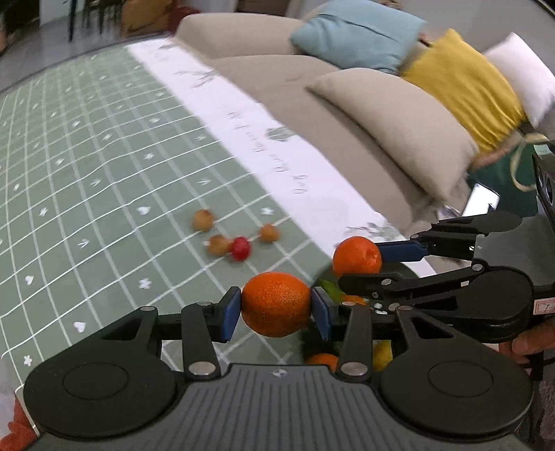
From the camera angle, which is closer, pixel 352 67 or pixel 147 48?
pixel 147 48

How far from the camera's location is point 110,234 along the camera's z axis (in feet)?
0.935

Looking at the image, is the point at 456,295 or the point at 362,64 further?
the point at 362,64

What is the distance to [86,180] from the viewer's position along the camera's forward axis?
1.021 feet

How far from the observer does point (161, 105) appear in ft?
1.462

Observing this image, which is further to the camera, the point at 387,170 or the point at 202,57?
the point at 202,57

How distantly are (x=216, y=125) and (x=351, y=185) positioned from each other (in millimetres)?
278

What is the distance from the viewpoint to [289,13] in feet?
6.814

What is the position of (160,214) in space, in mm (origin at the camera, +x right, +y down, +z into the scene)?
(-160, -23, 321)

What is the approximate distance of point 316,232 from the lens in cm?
38.1

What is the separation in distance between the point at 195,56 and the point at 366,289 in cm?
78.7

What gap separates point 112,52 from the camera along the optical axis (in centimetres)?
54.6

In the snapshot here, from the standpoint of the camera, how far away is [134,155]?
1.184 ft

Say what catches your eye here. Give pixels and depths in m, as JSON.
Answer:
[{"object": "green checked tablecloth", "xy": [104, 173], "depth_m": 0.327}, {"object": "orange tangerine", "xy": [276, 304], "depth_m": 0.137}]

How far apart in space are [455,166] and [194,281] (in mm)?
605

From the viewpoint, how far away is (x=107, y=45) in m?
1.394

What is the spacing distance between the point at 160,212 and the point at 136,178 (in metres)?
0.075

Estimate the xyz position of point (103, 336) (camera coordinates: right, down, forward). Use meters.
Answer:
(-0.060, 0.036, 0.068)
